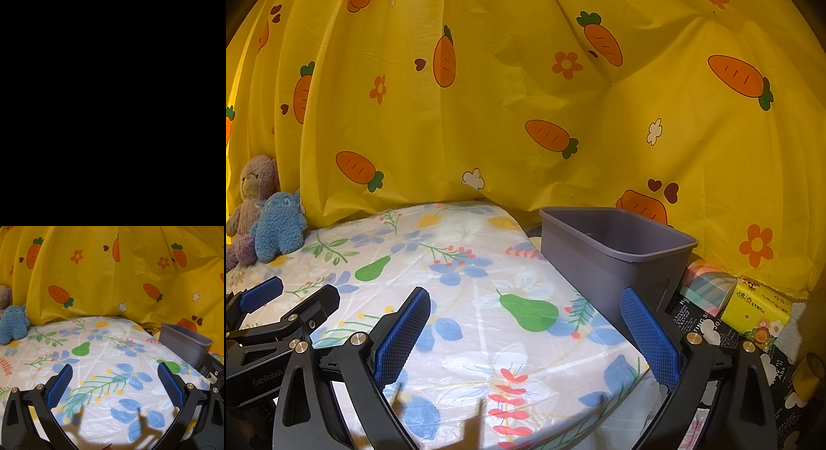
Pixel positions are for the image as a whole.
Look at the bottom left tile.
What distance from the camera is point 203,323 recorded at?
44.6 cm

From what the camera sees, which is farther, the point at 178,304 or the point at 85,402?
the point at 178,304

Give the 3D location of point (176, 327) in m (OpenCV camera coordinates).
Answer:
(0.351, -0.055, 0.492)

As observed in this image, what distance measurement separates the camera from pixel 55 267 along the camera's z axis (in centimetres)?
38.6

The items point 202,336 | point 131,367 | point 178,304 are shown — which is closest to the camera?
point 131,367

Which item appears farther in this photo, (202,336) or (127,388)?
(202,336)

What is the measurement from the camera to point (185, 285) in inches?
19.64

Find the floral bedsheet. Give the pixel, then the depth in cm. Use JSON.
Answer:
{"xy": [99, 356], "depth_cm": 31.2}

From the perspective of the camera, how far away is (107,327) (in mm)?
491

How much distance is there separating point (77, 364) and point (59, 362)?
0.057m

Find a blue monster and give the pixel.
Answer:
(12, 325)

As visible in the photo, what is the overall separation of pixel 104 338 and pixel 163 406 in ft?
1.031

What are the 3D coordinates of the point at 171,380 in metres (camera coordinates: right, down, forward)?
(0.050, 0.037, 0.074)

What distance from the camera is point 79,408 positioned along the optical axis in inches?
6.37

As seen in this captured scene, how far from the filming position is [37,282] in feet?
1.055

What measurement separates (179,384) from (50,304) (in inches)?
23.26

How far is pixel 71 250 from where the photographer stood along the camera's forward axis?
37.4 cm

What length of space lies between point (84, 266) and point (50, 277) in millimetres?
182

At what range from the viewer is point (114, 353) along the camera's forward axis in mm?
334
